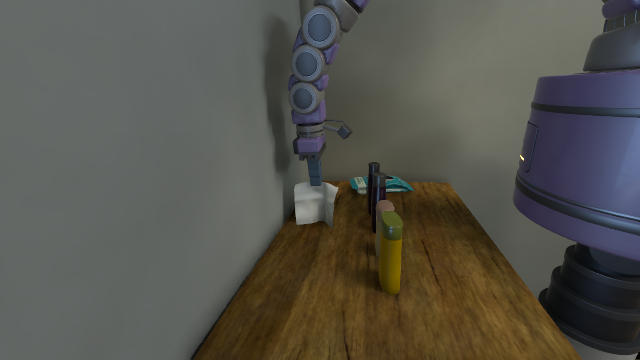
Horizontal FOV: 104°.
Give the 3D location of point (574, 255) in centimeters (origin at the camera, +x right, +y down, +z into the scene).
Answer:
(53.6, 15.9, 53.1)

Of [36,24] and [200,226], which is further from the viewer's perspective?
[200,226]

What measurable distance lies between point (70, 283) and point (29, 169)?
0.332 ft

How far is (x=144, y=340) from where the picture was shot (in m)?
0.290

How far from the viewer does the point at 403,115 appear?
2.955 ft

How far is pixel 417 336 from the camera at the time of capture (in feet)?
1.201

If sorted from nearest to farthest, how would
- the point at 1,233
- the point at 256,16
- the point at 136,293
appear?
the point at 1,233
the point at 136,293
the point at 256,16

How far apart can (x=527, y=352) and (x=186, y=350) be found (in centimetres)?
46.5

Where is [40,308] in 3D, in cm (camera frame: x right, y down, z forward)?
(-22.0, 10.1, 19.9)

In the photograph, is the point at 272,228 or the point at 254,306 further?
the point at 272,228

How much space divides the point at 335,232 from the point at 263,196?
0.204 m

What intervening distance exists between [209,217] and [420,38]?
0.827 metres

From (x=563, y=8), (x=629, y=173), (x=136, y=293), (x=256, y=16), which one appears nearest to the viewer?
(x=136, y=293)

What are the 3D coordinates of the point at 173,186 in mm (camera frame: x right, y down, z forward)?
(-191, 8, 328)

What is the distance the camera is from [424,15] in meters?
0.789

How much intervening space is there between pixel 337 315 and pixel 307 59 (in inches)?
18.63

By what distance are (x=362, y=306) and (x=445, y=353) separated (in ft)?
0.425

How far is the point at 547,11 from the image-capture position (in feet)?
2.385

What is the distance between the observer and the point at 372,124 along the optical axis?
0.933 meters

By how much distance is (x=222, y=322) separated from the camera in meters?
0.408

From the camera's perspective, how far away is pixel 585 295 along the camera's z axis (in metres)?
0.505

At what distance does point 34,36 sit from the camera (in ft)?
0.632

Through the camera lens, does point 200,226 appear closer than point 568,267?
Yes
